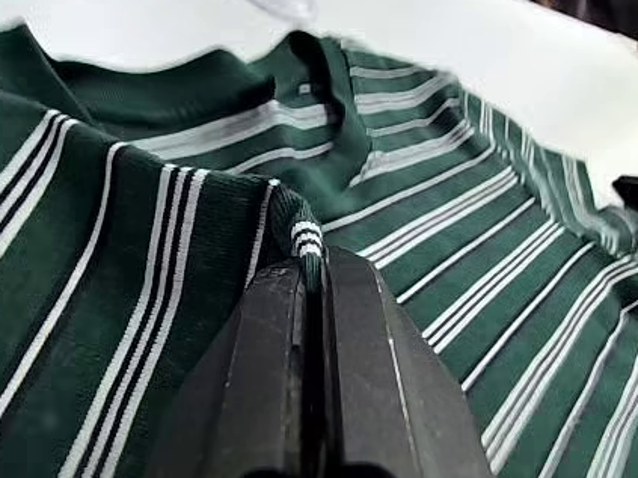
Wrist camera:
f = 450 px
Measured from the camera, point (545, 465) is 0.144 m away.
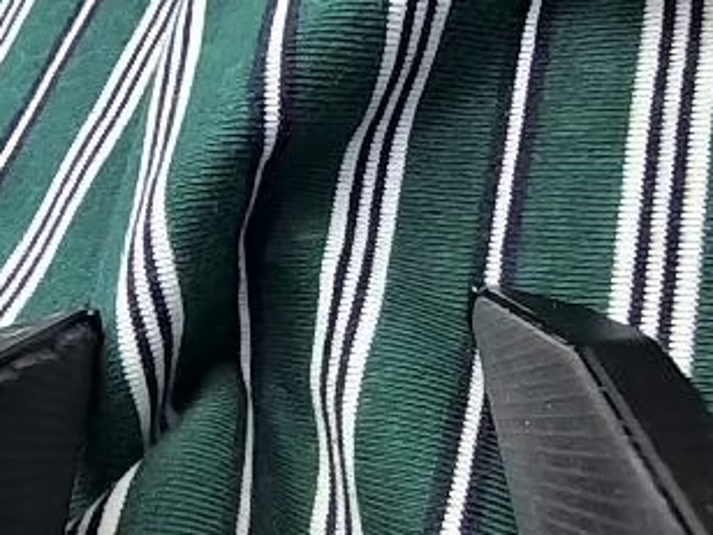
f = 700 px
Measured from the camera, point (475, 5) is 0.108 m away.
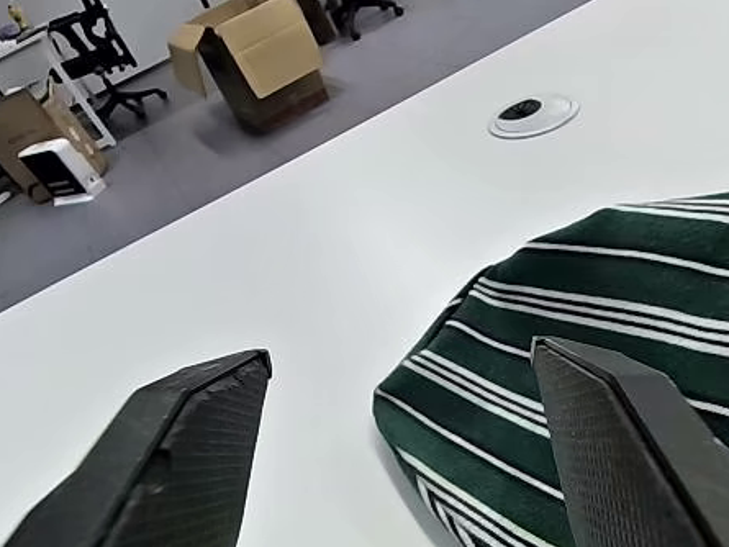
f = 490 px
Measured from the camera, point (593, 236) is 0.244 m away.
